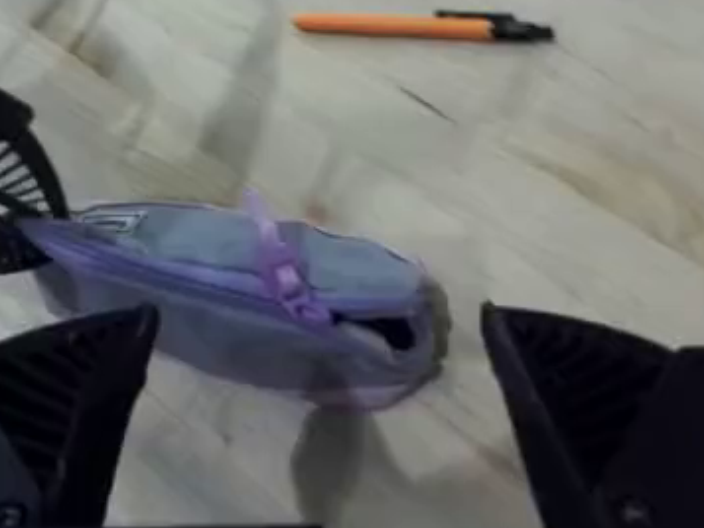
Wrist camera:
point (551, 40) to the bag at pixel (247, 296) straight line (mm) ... 225
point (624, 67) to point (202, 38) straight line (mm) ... 242
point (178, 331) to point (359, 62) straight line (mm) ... 188
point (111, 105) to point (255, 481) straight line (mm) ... 242
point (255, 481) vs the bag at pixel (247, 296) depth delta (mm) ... 83
